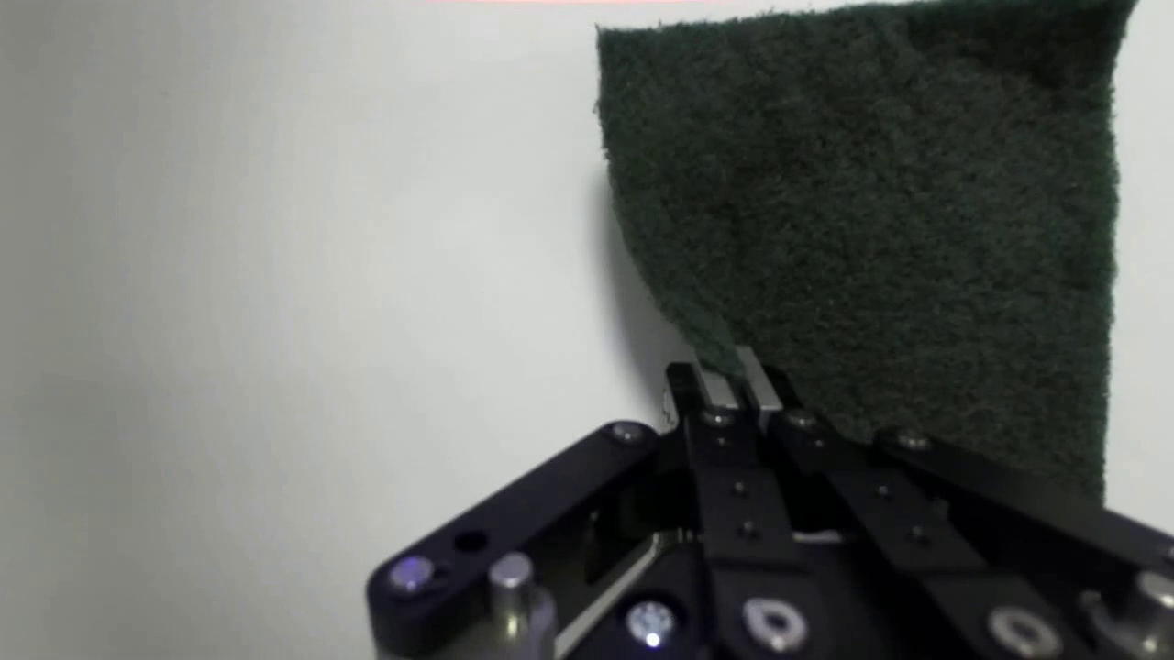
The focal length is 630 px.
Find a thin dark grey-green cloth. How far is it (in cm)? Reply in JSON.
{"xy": [880, 201], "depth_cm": 16.1}
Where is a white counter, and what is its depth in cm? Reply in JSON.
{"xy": [321, 274], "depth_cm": 18.9}
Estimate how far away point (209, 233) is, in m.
0.195
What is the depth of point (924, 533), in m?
0.087
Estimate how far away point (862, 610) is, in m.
0.083
